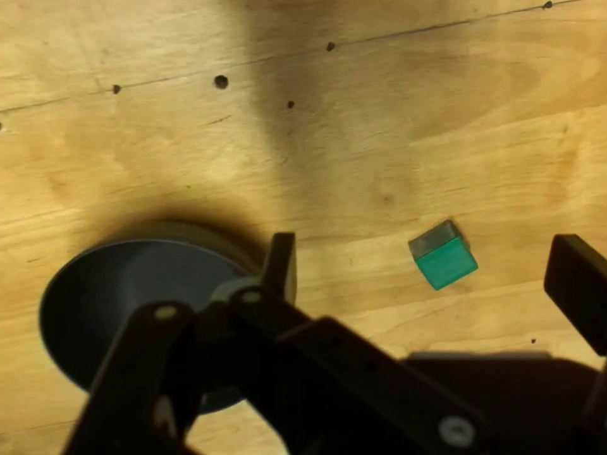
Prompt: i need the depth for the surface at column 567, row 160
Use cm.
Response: Relative to the camera, the surface at column 567, row 160 sits at a depth of 33.9 centimeters.

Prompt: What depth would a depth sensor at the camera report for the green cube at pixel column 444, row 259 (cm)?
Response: The camera sees the green cube at pixel column 444, row 259 at a depth of 35.9 centimeters.

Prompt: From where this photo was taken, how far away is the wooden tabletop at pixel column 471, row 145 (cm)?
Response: The wooden tabletop at pixel column 471, row 145 sits 33.8 centimeters from the camera.

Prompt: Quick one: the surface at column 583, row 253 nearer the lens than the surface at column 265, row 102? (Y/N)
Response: Y

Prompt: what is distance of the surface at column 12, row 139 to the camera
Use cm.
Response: In this image, the depth of the surface at column 12, row 139 is roughly 34.4 centimeters.

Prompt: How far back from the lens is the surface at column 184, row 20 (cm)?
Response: Judging by eye, the surface at column 184, row 20 is 30.6 centimeters from the camera.

